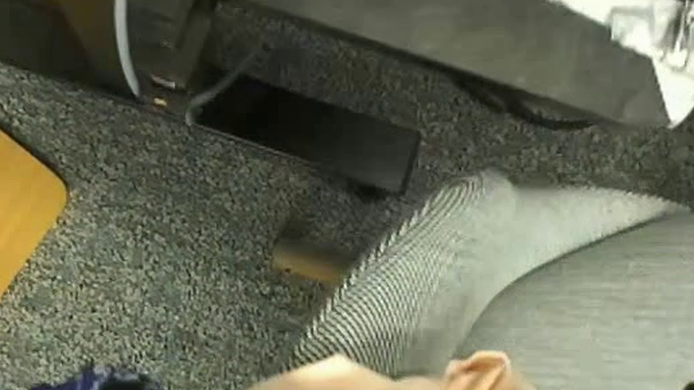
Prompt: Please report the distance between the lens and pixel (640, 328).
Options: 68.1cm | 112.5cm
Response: 68.1cm

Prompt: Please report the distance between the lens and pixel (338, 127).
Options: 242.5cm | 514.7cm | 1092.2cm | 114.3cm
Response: 114.3cm

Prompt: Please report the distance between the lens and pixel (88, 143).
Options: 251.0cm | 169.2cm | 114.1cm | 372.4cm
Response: 114.1cm

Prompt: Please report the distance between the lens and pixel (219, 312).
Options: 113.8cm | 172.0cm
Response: 113.8cm

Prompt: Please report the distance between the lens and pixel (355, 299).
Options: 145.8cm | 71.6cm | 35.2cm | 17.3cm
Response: 35.2cm

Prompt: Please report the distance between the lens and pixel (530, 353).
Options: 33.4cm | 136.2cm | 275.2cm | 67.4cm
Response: 67.4cm

